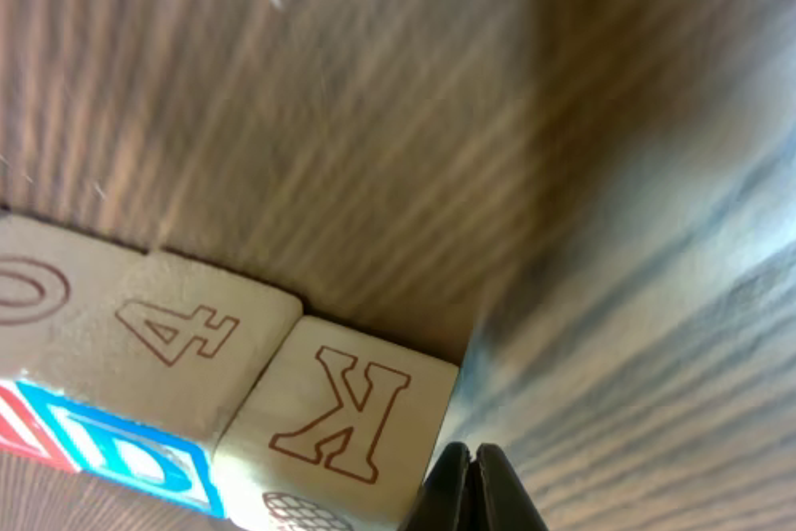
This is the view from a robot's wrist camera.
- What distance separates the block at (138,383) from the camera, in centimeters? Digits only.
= 8
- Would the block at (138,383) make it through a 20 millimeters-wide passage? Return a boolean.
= false
